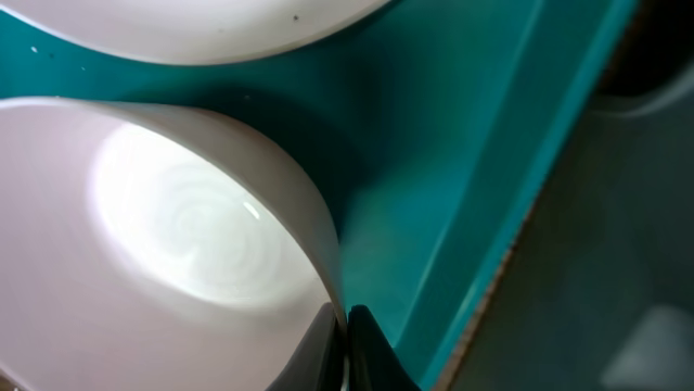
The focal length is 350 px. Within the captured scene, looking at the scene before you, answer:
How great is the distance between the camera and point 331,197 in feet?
0.416

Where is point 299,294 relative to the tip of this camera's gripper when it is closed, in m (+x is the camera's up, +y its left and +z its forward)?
(-0.003, 0.016, 0.038)

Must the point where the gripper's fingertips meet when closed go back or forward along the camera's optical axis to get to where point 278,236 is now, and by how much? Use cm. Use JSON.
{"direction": "forward", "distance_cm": 3.0}

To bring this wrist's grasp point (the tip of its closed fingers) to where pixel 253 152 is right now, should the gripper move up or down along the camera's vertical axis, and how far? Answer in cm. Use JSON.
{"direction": "up", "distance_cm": 4.6}

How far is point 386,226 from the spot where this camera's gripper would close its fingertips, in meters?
0.045

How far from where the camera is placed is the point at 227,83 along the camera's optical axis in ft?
0.369

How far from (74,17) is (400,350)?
0.548 feet

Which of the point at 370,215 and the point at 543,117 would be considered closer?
the point at 543,117

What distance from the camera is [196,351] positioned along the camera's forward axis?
13.3cm

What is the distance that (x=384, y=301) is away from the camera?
14.5 centimetres

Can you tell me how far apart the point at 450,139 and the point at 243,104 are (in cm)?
6.9

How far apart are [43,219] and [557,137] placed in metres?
0.161

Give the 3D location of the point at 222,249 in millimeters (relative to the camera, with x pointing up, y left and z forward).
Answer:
(-20, 45, 130)

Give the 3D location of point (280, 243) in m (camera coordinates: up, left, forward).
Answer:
(-0.018, 0.023, 0.125)

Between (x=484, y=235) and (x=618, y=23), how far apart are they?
7.1 cm

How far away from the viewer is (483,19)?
100 mm

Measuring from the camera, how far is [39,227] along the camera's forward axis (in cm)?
10.9

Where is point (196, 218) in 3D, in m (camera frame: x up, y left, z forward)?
(-0.009, 0.053, 0.126)

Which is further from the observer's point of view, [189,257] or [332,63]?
[189,257]

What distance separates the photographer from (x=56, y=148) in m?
0.101

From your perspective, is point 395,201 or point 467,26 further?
point 395,201

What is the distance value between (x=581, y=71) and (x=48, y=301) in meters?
0.178

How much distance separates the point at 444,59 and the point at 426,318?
10.0 centimetres

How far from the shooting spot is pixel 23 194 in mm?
103

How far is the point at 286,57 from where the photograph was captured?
108 mm
